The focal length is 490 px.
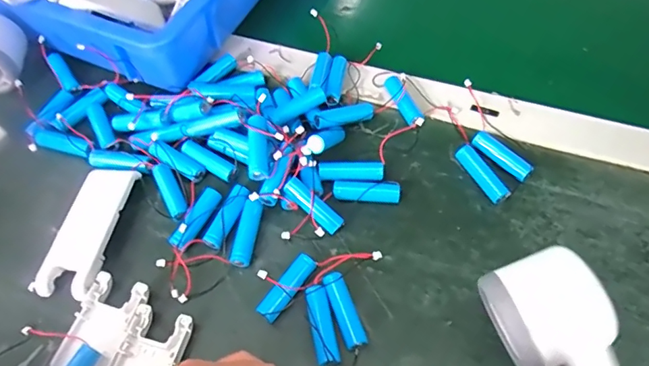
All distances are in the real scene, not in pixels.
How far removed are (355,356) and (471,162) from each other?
170mm

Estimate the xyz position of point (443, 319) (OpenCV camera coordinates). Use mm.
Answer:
(80, 91, 328)

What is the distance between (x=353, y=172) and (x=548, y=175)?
15.2 cm

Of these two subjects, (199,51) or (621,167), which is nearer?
(621,167)

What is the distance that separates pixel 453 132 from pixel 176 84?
9.40 inches

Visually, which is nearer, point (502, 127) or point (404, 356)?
point (404, 356)

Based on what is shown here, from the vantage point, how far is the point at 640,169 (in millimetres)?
381

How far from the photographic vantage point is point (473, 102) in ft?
1.363

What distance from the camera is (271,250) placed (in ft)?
1.182

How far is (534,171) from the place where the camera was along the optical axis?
381 mm

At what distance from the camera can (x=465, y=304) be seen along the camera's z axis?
0.331 meters

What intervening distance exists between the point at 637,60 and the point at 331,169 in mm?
707

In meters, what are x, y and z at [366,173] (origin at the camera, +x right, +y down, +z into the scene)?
(0.032, -0.007, 0.375)

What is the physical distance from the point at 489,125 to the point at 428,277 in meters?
0.145

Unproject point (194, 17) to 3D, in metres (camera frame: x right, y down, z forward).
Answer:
(-0.104, -0.133, 0.392)

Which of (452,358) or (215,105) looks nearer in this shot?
(452,358)

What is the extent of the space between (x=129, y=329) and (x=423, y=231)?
214 millimetres

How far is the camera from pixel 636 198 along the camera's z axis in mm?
366

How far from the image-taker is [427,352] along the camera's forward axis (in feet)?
1.040

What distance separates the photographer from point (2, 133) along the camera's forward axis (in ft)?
1.381

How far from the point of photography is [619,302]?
1.075ft

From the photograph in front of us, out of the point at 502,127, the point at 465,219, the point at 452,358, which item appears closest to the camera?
the point at 452,358

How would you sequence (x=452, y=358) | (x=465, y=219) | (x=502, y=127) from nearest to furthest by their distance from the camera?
(x=452, y=358) < (x=465, y=219) < (x=502, y=127)
